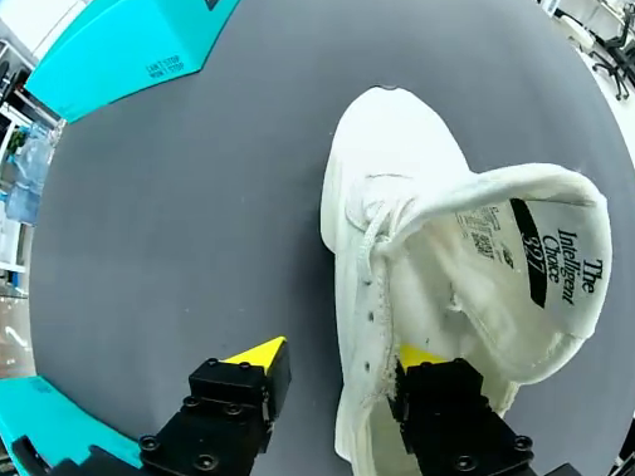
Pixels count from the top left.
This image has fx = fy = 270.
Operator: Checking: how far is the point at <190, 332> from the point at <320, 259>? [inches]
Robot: around 4.8in
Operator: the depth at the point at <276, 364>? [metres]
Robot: around 0.092m
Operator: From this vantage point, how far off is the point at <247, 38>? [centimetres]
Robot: around 25.6cm
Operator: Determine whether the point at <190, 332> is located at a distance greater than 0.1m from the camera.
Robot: yes
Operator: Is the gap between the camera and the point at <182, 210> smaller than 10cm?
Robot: no
